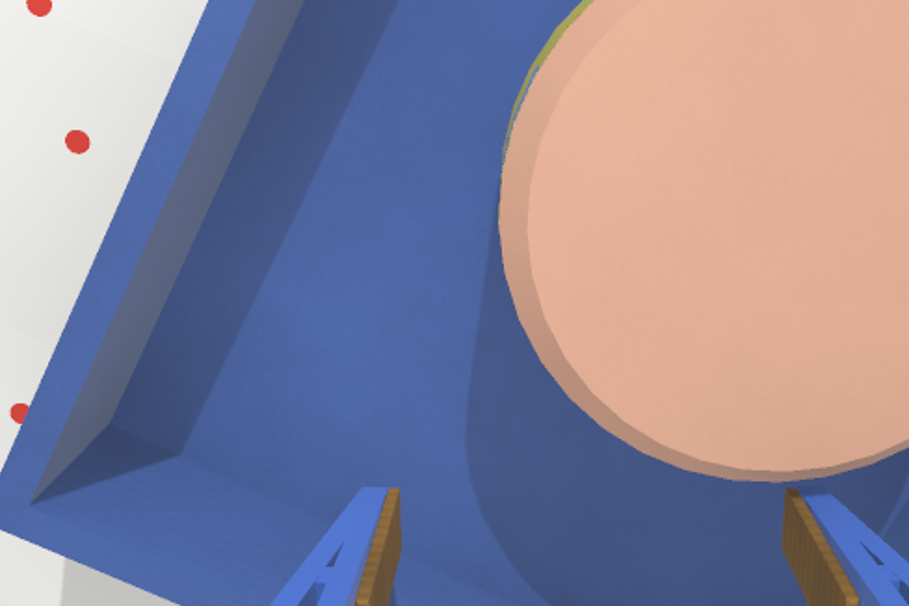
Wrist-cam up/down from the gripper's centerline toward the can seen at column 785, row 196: up
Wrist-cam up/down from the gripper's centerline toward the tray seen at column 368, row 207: up
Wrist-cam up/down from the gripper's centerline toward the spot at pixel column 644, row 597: down
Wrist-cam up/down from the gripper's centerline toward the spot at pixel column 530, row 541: down
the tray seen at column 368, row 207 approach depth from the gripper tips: 0.025 m
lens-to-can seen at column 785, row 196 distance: 0.125 m
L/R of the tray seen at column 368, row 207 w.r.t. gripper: left
